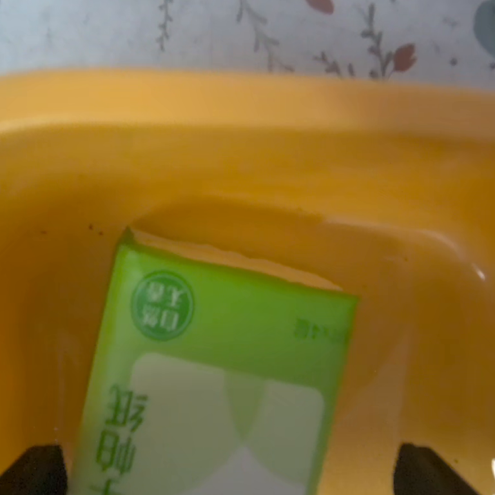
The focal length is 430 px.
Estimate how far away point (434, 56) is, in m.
0.12
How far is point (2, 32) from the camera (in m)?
0.11
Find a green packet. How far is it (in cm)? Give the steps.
Location: (222, 344)
Edge pixels: (81, 426), (319, 476)
Size in the image = √((319 - 81)² + (476 - 426)²) = 243 px
Actual size ≈ 4.8 cm
Depth = focal length × actual size / size in the image = 430 × 4.8 / 243 = 8.5 cm
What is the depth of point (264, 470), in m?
0.09
